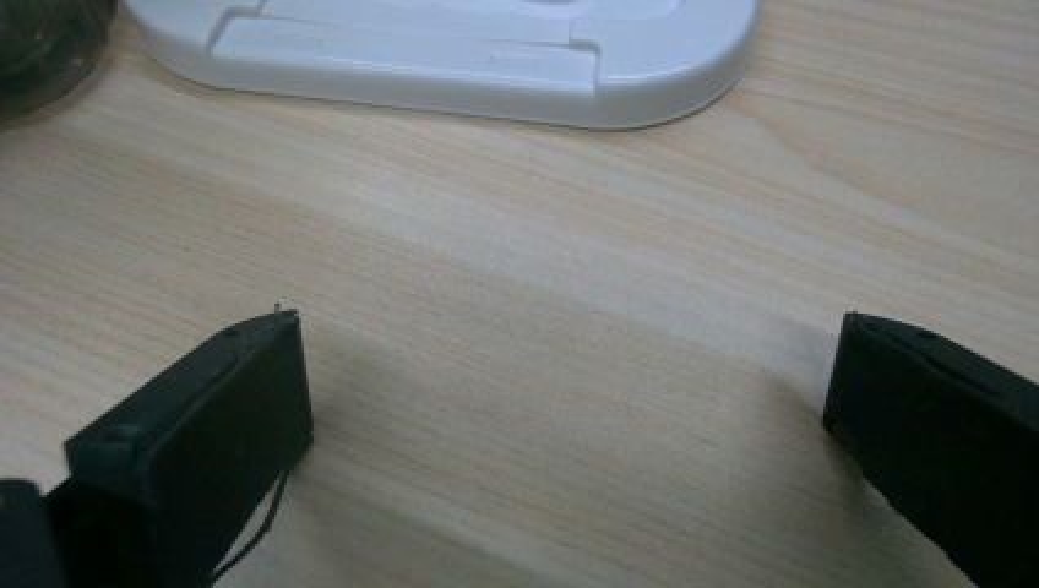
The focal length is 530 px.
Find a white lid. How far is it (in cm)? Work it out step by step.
Location: (604, 64)
Edge pixels: (165, 63), (743, 63)
Span in the image = 743 - 165 = 578 px
Physical span: about 14.6 cm
Depth = focal length * physical span / span in the image = 530 * 14.6 / 578 = 13.4 cm
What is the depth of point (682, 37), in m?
0.126
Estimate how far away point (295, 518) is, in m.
0.091
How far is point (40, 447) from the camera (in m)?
0.097
